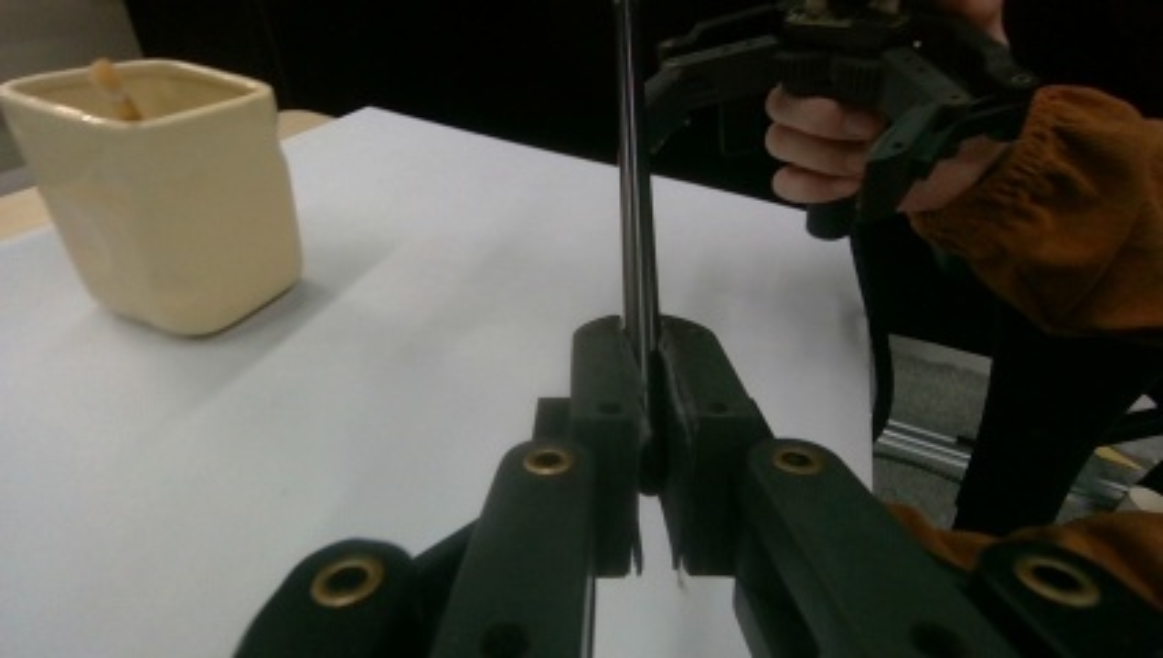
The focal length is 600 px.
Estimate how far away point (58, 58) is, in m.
1.279
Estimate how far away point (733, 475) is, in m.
0.075
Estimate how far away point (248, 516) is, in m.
0.221
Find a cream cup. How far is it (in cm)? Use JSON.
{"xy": [157, 193], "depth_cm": 24.6}
